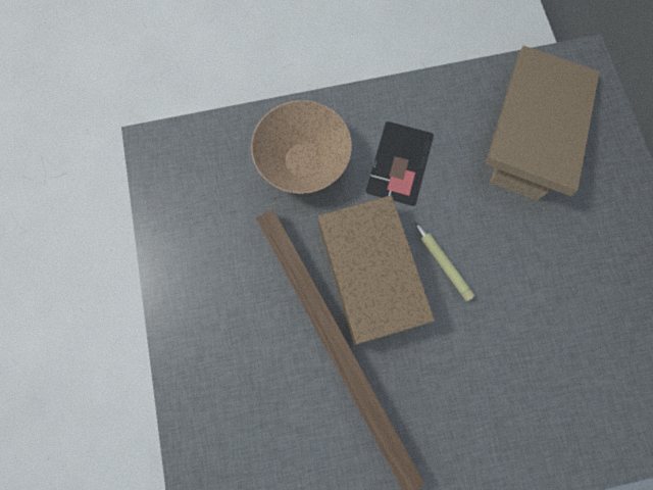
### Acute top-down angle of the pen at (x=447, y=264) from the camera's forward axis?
33°

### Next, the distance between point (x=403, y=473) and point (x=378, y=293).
0.16 meters

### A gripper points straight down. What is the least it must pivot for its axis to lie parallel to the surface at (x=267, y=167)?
39°

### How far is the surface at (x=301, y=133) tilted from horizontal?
46°

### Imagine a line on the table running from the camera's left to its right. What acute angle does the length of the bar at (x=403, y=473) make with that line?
61°

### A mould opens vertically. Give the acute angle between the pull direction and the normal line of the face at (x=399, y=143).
0°

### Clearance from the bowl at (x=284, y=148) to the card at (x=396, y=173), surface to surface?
0.04 meters

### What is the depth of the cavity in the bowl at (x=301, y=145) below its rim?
0.03 meters

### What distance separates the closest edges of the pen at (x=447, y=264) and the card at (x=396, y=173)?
0.02 meters

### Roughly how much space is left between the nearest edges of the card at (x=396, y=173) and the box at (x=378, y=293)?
0.01 meters

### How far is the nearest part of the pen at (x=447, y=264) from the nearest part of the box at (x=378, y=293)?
0.02 meters

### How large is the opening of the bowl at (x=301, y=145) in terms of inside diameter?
0.10 meters

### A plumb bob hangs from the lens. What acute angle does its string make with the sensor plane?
77°

